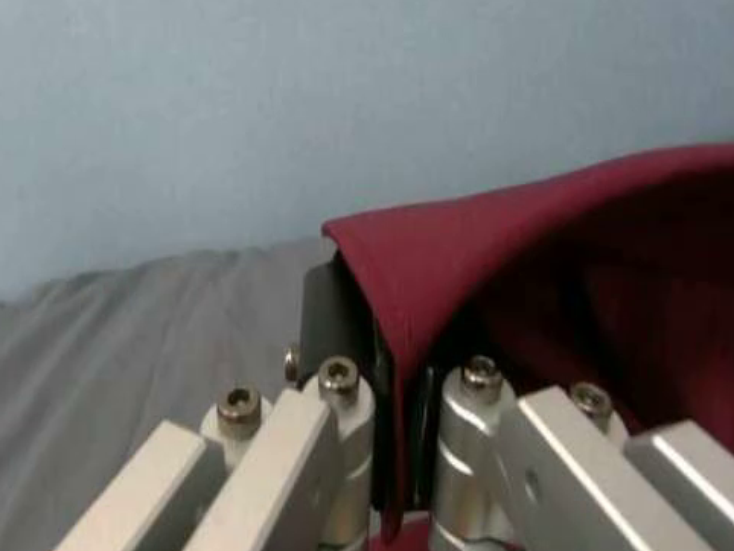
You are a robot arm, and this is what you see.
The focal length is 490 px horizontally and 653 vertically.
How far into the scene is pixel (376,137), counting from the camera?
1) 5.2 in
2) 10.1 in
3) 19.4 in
3) 19.4 in
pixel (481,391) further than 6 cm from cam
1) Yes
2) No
1) Yes
